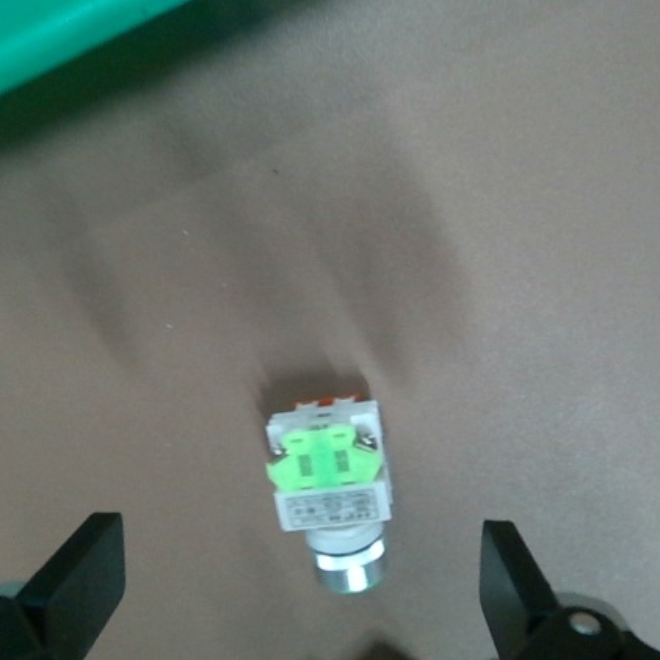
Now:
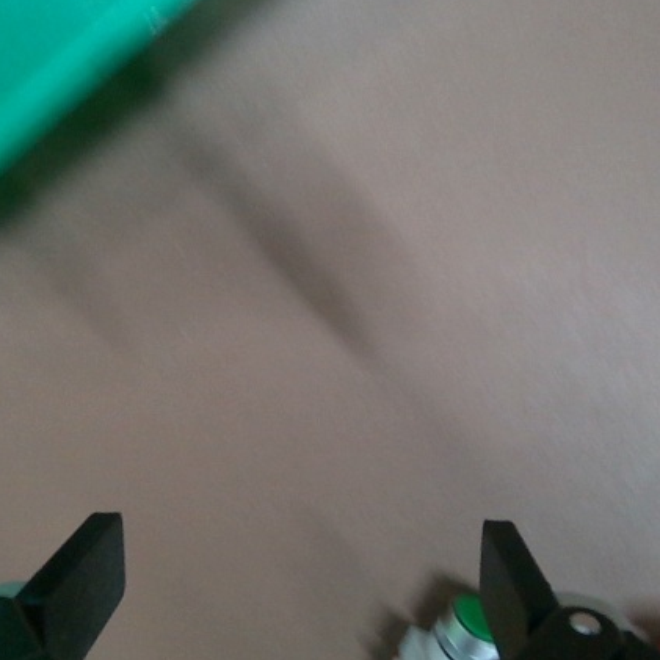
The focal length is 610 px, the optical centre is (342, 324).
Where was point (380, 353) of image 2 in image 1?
[375, 392]
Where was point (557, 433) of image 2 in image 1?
[540, 516]
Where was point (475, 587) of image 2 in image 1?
[415, 659]
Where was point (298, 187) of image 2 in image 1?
[331, 195]
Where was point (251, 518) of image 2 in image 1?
[193, 536]
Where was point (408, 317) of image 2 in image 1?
[414, 360]
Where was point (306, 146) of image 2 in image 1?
[351, 154]
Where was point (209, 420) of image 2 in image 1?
[172, 422]
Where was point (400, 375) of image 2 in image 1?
[391, 420]
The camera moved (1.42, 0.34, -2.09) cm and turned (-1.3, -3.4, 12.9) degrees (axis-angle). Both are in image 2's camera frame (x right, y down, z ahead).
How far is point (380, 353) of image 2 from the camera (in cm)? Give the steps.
Same point in image 1: (375, 392)
Lens distortion: small
With the camera's turn undone = (375, 392) rotated by (1.3, 3.4, -12.9) degrees = (424, 365)
Parallax in x = 424 - 380 = 44 px
Pixels from centre = 424 - 342 = 82 px
Depth = (focal length * move right - pixels from centre * move ahead) / parallax = (610 * 1.42 - 82 * (-2.09)) / 44 = (866.2 - (-171.38)) / 44 = 1037.58 / 44 = 23.6 cm
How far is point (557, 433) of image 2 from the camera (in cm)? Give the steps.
Same point in image 1: (540, 516)
Lens distortion: small
With the camera's turn undone = (540, 516) rotated by (1.3, 3.4, -12.9) degrees = (617, 451)
Parallax in x = 617 - 557 = 60 px
Pixels from centre = 617 - 342 = 275 px
Depth = (focal length * move right - pixels from centre * move ahead) / parallax = (610 * 1.42 - 275 * (-2.09)) / 60 = (866.2 - (-574.75)) / 60 = 1440.95 / 60 = 24.0 cm
